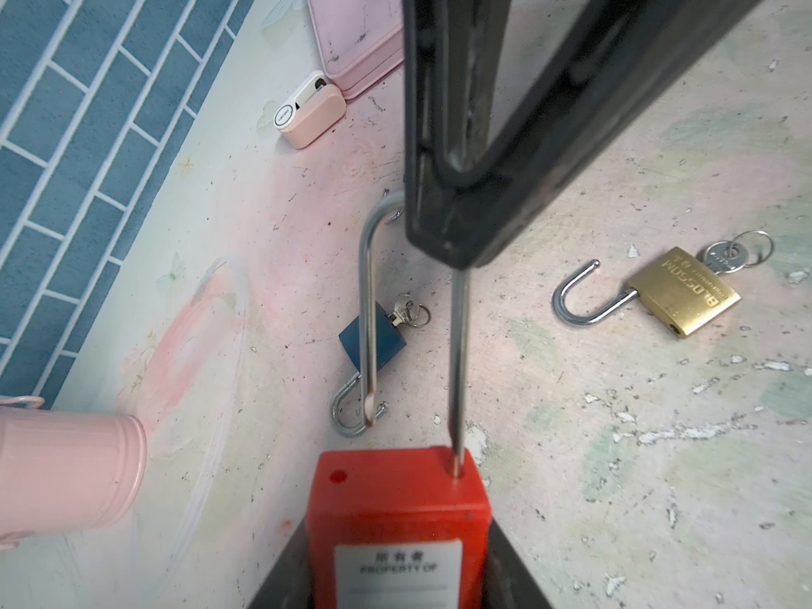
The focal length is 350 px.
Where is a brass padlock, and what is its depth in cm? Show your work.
Pixel: (684, 295)
Opposite edges: (660, 256), (674, 332)
Apparent size = √((674 - 660)² + (332 - 256)²) = 77 px
Real size ≈ 3.6 cm
Distance = focal length × real size / apparent size = 350 × 3.6 / 77 = 16.4 cm
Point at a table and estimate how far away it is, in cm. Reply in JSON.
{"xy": [667, 469], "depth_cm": 15.8}
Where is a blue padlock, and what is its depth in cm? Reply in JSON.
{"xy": [388, 341], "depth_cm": 22.7}
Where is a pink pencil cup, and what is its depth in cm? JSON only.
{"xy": [42, 469], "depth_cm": 25.7}
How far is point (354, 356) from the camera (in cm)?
23.2
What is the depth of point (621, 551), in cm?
15.8
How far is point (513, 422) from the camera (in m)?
0.192
